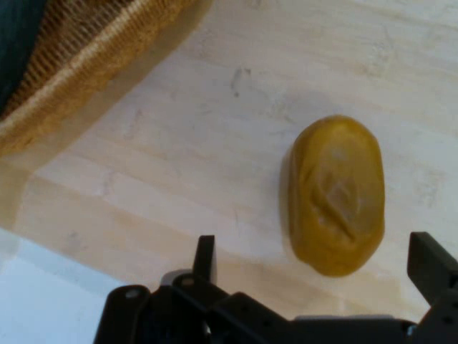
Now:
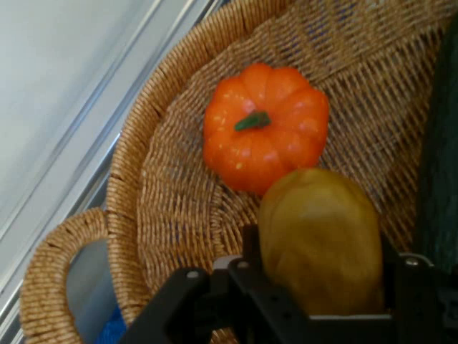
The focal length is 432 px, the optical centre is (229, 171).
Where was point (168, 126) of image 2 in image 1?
out of view
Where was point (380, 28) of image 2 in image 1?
out of view
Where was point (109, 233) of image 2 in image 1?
out of view
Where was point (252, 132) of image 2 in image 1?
out of view
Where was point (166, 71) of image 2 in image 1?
out of view
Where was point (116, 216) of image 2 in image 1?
out of view
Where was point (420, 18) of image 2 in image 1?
out of view
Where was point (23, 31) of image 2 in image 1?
out of view
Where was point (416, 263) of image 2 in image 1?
on the gripper
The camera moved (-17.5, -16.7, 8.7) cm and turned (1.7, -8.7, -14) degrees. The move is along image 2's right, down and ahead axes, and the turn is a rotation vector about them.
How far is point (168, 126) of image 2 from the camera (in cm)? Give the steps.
In image 1: out of view, so can't triangulate
Estimated depth: about 29.3 cm
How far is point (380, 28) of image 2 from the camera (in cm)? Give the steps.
In image 1: out of view, so can't triangulate
Estimated depth: about 30.1 cm
